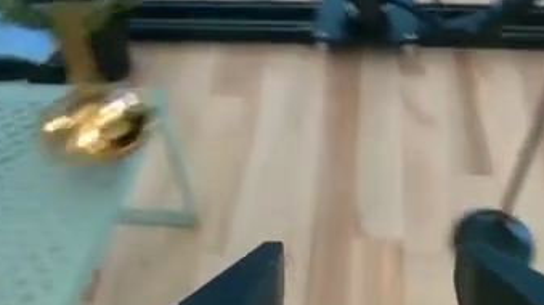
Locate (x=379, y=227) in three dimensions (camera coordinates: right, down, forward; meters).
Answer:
(0.098, 0.067, 0.461)

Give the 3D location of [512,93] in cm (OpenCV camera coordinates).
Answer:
(27.8, -6.8, 57.7)

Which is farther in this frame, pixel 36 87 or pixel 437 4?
pixel 437 4

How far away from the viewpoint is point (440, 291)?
40.8 centimetres

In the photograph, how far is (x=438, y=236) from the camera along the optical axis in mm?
446

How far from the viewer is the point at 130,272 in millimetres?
456

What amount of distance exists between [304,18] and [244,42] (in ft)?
0.278

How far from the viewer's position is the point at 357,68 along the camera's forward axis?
2.094 ft

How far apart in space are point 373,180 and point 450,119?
12.7 centimetres

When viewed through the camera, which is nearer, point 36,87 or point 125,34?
point 36,87

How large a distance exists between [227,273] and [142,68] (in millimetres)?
623

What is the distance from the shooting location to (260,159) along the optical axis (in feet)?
1.769

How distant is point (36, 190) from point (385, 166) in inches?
12.36

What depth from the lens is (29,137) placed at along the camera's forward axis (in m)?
0.382

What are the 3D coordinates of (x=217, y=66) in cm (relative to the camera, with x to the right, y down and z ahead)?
(-6.6, -10.7, 66.8)

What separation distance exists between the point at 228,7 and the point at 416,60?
267mm

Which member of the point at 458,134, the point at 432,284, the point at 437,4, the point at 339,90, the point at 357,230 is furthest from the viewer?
the point at 437,4

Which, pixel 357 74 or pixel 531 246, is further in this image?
pixel 357 74

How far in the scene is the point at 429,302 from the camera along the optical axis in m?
0.402

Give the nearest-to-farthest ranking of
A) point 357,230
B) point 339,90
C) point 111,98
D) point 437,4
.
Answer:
1. point 111,98
2. point 357,230
3. point 339,90
4. point 437,4

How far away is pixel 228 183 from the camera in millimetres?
519

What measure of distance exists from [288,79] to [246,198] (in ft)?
0.625

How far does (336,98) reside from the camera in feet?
1.968
